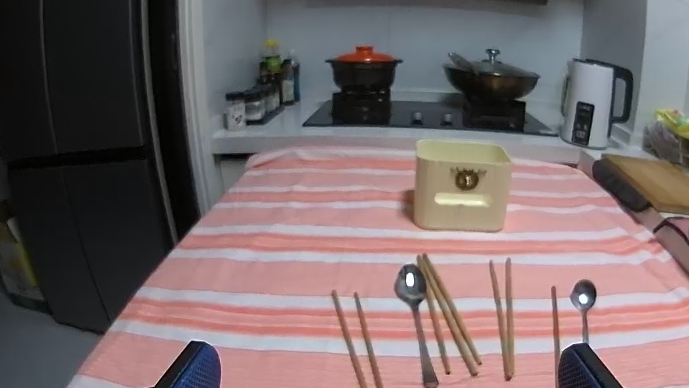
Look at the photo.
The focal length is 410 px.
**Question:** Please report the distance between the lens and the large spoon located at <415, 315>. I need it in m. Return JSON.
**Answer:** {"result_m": 0.493}

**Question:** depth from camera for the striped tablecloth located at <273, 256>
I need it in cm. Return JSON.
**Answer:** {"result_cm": 60.9}

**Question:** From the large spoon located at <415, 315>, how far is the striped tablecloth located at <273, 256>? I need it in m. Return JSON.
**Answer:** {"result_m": 0.249}

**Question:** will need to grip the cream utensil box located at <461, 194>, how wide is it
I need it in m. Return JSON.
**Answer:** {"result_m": 0.160}

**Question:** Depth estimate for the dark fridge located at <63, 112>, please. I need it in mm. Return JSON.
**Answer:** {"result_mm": 957}

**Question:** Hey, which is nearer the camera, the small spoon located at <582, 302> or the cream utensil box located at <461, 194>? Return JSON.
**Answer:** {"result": "small spoon"}

